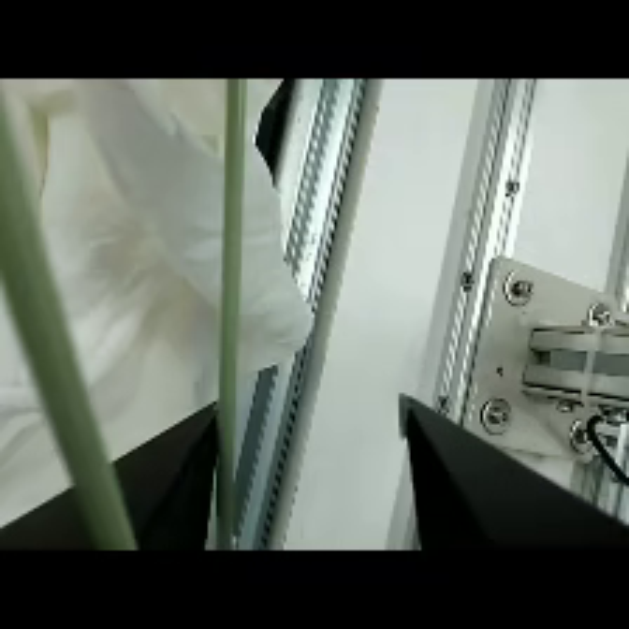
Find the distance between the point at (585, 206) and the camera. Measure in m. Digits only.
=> 0.413
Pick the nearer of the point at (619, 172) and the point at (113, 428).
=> point at (113, 428)
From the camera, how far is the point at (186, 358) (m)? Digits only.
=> 0.294
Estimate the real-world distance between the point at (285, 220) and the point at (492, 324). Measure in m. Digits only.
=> 0.126
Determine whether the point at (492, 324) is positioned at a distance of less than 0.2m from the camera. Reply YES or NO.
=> NO.
